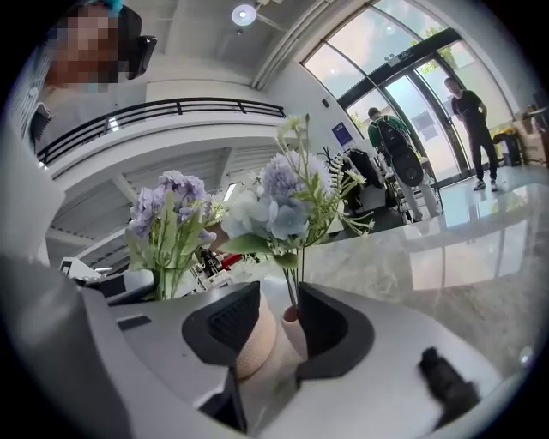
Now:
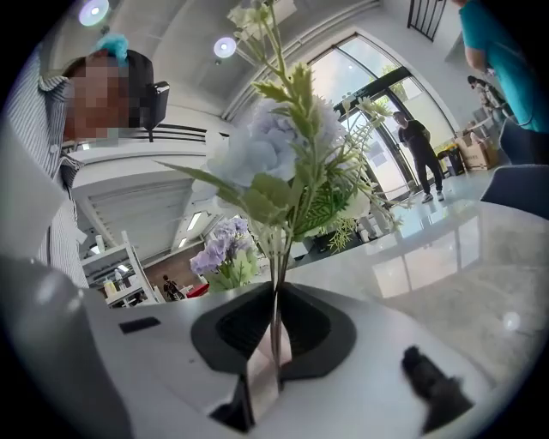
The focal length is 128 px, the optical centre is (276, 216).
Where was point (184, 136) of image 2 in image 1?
[214, 107]
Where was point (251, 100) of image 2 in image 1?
[282, 66]
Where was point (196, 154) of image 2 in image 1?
[227, 123]
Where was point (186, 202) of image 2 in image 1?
[221, 174]
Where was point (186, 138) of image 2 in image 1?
[216, 109]
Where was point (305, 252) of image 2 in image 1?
[341, 228]
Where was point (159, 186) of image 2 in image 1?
[193, 158]
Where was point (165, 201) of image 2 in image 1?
[200, 173]
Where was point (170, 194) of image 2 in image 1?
[204, 165]
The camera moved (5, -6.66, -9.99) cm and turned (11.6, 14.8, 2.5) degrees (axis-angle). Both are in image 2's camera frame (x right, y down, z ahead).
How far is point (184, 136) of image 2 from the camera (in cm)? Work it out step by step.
In image 1: (214, 107)
Lens distortion: too large to triangulate
Depth ≈ 208.4 cm
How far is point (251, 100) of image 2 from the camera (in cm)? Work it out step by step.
In image 1: (282, 66)
Lens distortion: too large to triangulate
Depth ≈ 329.2 cm
